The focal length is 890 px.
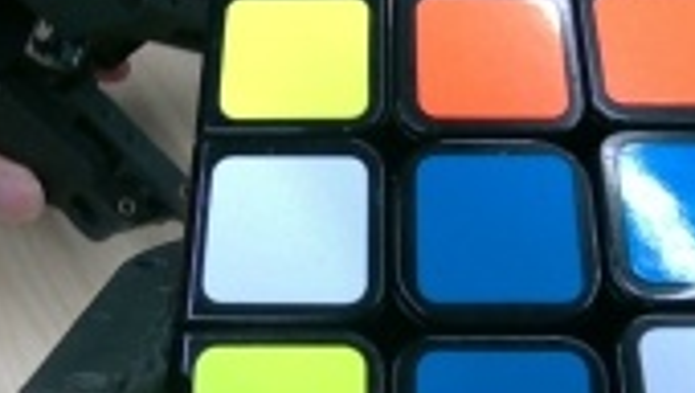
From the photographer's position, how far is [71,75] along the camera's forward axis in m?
0.261

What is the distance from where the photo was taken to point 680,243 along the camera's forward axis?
8.0 centimetres

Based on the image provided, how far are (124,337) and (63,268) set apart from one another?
0.840ft

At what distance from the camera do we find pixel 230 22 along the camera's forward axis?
3.66 inches

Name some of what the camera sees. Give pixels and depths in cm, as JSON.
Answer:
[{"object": "puzzle cube", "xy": [504, 255], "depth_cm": 8.0}]

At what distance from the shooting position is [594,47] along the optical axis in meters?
0.090

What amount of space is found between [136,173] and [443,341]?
0.207 meters

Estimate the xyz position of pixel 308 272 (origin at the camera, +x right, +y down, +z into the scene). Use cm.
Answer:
(-0.3, 0.7, 8.0)

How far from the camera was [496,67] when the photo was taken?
0.293ft

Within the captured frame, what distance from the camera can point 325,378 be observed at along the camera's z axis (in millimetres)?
75

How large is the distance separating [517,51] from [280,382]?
0.041 meters

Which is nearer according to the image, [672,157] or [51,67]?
[672,157]

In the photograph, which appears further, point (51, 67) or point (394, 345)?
point (51, 67)

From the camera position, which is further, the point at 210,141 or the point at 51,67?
the point at 51,67

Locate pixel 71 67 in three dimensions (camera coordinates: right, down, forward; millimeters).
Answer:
(-78, -36, 257)

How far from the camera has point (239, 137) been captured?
8.7 cm

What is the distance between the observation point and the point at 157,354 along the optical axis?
0.075m
